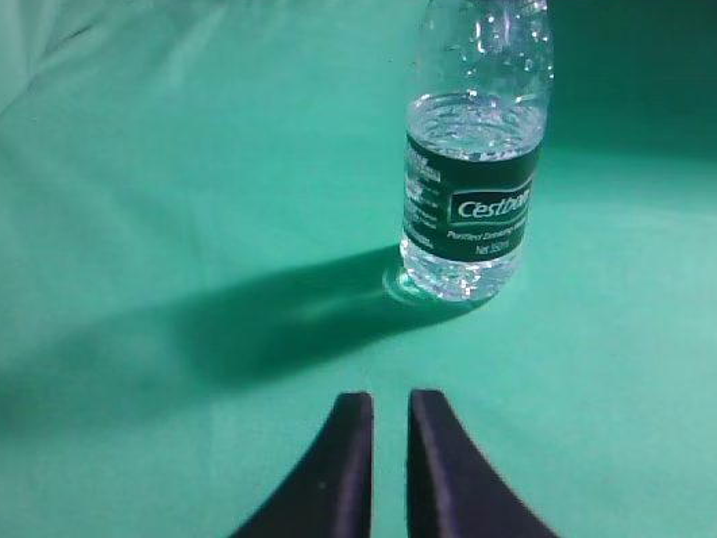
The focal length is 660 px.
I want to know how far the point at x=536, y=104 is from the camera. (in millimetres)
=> 260
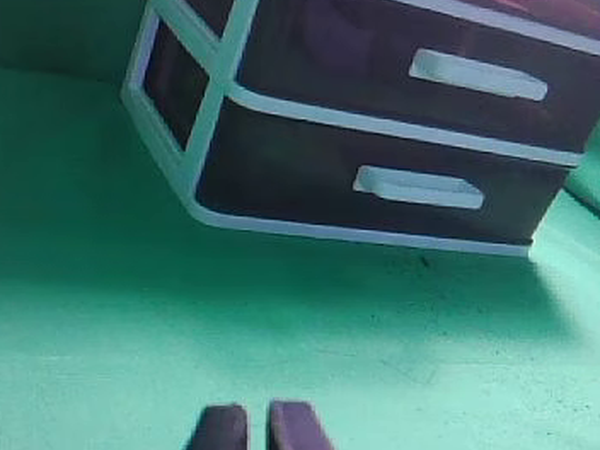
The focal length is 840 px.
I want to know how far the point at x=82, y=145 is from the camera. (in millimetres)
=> 644
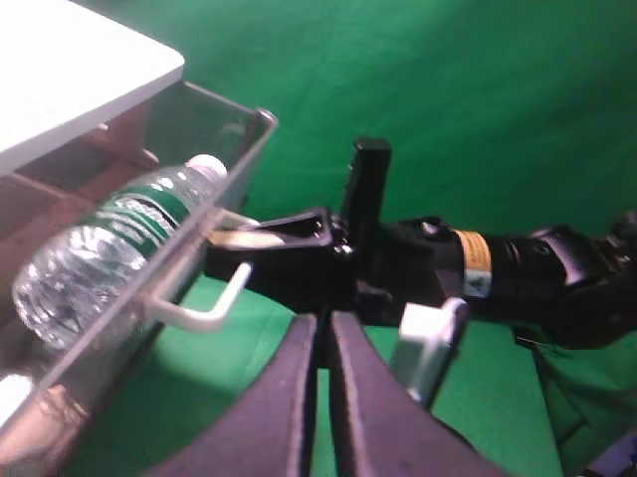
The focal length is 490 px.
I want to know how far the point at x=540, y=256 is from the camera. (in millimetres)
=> 319
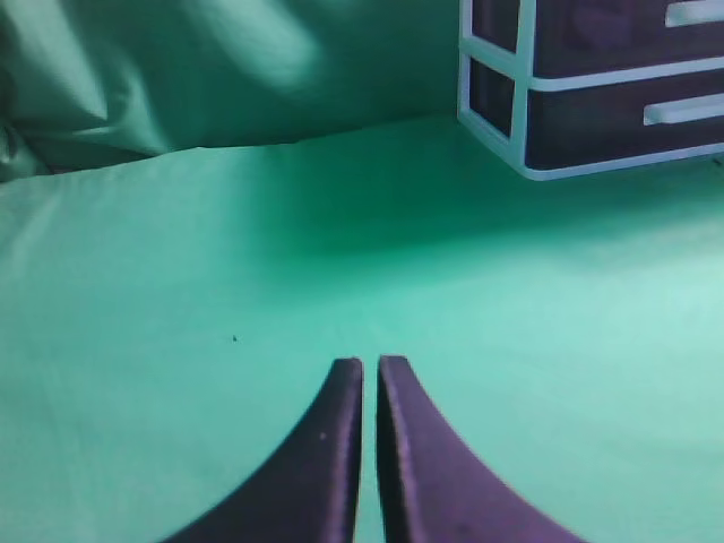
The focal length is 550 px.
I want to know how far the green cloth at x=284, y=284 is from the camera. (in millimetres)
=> 452
